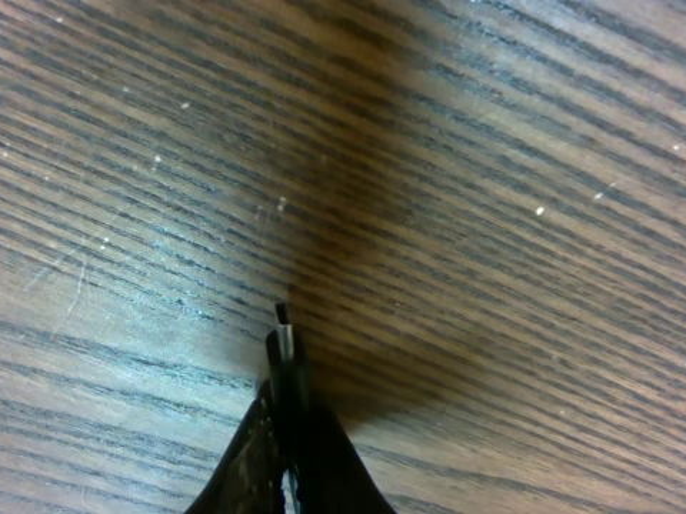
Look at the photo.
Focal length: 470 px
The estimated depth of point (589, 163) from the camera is 74 millimeters.
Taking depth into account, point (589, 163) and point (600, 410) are 49 millimeters apart.
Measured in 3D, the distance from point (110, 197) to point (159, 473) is 63 millimeters.
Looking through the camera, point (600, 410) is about 93 millimeters away.
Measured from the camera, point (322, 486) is 60 millimeters away.
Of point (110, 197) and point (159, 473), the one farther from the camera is point (159, 473).
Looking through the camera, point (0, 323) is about 84 millimeters away.
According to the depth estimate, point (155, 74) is 67 millimeters from the camera.
